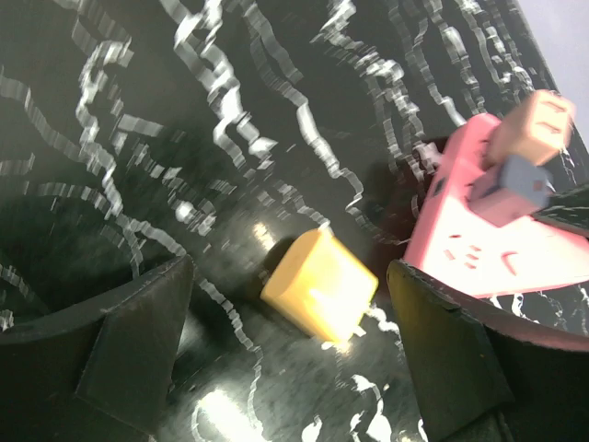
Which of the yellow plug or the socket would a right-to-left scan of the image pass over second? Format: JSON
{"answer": "the yellow plug"}
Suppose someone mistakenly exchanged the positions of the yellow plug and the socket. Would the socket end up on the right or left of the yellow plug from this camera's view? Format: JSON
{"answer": "left"}
